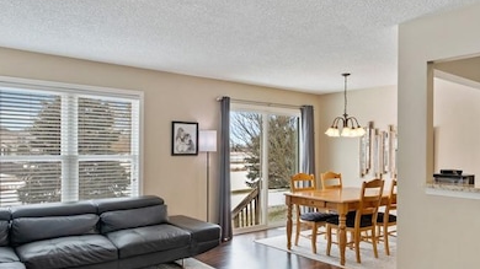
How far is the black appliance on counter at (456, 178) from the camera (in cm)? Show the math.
Endpoints: (432, 175), (475, 178)
Physical size ≈ 33.4 cm
Apparent size = √((475 − 432)² + (178 − 175)²) = 43 px
Focal length ≈ 380 px
Distance = focal length × physical size ÷ apparent size = 380 × 33.4 ÷ 43 = 295.2 cm
